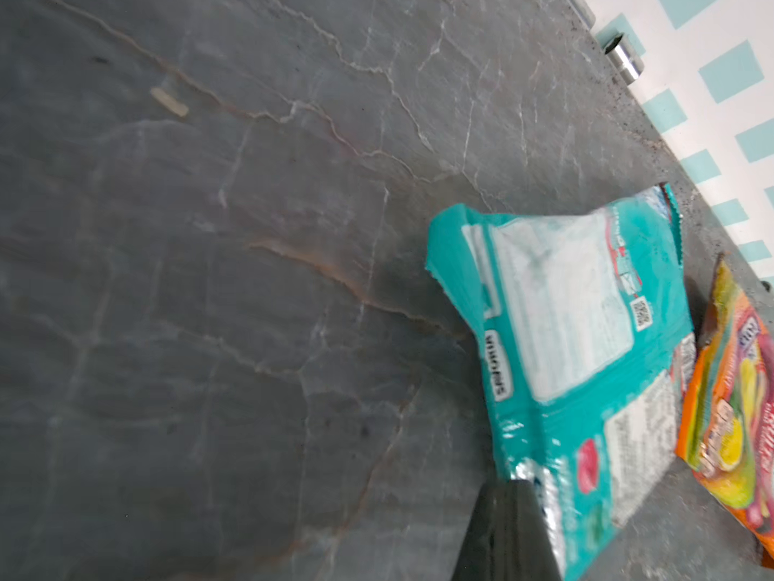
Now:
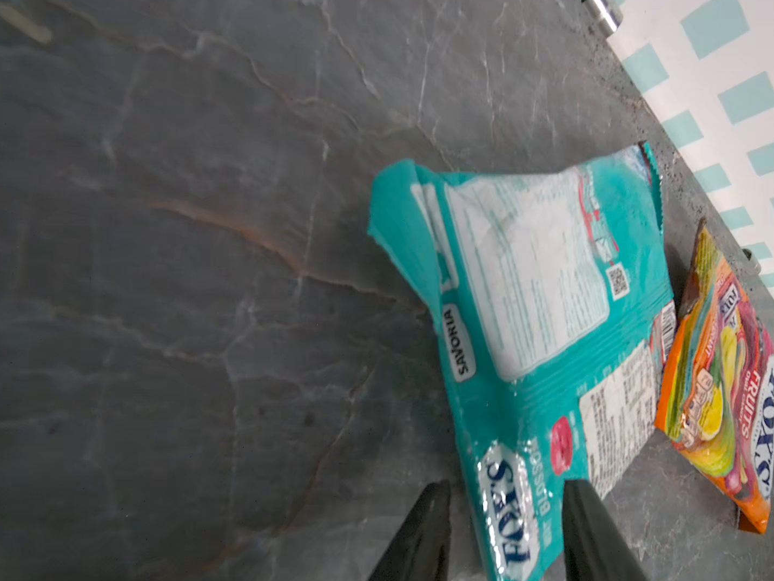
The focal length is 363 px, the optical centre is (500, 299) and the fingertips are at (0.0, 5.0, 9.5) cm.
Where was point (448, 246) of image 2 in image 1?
[491, 279]
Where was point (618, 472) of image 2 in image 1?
[639, 497]
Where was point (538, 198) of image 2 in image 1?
[570, 237]
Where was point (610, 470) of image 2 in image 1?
[632, 494]
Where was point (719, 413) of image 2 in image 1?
[739, 445]
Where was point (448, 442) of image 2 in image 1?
[482, 459]
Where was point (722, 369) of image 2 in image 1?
[742, 401]
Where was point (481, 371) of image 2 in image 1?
[517, 392]
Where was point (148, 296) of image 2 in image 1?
[245, 320]
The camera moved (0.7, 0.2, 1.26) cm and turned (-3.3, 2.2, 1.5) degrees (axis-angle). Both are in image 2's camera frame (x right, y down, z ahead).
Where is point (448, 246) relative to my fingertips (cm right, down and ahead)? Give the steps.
In image 1: (491, 279)
Lens distortion: small
With the camera's turn undone = (491, 279) rotated by (3.3, -2.2, -1.5) degrees = (476, 258)
Shift in x = 476 − 448 = 28 px
Pixels from centre = 476 − 500 = -24 px
Depth = (focal length × move right − pixels from centre × move ahead) / shift = (363 × 0.7 − (-24) × 1.26) / 28 = (254.1 − (-30.24)) / 28 = 284.34 / 28 = 10.2 cm
Right of the camera = (x − centre x) × depth / focal length = (448 − 500) × 10.2 / 363 = -1.5 cm
Down from the camera = (y − centre y) × depth / focal length = (246 − 299) × 10.2 / 363 = -1.5 cm
Offset = (right, down, depth) − fingertips = (-1.5, -1.5, 10.2) − (0.0, 5.0, 9.5) = (-1.5, -6.5, 0.7) cm
Between the fingers? no
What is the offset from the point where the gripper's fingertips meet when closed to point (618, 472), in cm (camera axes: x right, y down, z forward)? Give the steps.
In image 1: (639, 497)
Lens distortion: small
With the camera's turn undone = (639, 497) rotated by (3.3, -2.2, -1.5) degrees = (624, 465)
Shift in y = 465 − 472 = -7 px, too small to triangulate
Estimated depth ≈ 15.3 cm
Right of the camera ≈ 5.0 cm
Down from the camera ≈ 6.8 cm
Offset = (right, down, depth) − fingertips = (5.0, 6.8, 15.3) − (0.0, 5.0, 9.5) = (5.0, 1.8, 5.8) cm
Between the fingers? no
